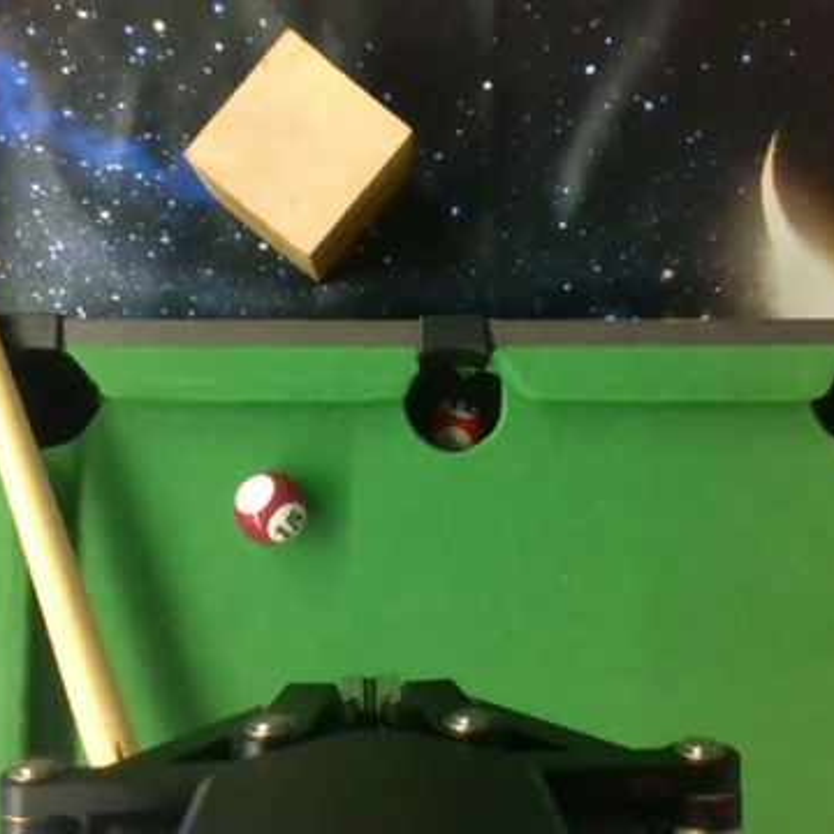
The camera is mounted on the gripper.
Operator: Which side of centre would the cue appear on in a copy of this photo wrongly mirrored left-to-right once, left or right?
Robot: right
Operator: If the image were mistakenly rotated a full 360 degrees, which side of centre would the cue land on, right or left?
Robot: left
